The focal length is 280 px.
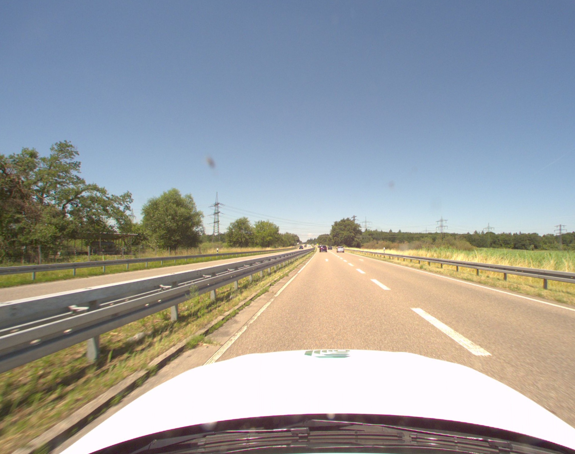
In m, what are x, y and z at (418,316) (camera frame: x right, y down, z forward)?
(2.80, 1.87, 5.52)

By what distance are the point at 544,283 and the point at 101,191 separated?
44378 millimetres

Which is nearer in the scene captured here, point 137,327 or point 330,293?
point 137,327

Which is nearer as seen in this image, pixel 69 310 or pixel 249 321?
pixel 69 310

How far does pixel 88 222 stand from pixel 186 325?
1823 inches

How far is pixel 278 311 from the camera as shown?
6496 mm

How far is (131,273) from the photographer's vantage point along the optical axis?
58.6 ft

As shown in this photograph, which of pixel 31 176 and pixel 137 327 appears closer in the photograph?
pixel 137 327

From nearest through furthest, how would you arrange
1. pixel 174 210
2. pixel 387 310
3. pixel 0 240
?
pixel 387 310 → pixel 0 240 → pixel 174 210

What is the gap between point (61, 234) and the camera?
34.8m

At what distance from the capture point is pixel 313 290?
9510 mm

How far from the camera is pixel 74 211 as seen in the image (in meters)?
38.9

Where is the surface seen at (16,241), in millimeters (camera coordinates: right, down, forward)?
(-25704, 1516, 30613)

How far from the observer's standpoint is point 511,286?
28.3 ft

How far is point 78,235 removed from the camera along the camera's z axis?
35708mm

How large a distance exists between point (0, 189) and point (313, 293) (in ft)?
130

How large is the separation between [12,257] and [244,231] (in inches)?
1941

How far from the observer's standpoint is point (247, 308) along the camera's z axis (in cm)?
711

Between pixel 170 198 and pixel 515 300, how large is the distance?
48644mm

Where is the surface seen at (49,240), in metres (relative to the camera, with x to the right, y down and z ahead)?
(-23.20, 1.45, 31.00)

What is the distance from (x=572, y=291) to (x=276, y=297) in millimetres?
8903

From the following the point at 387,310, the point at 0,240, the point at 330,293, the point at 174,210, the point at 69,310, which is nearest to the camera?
the point at 69,310

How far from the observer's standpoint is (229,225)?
264 feet
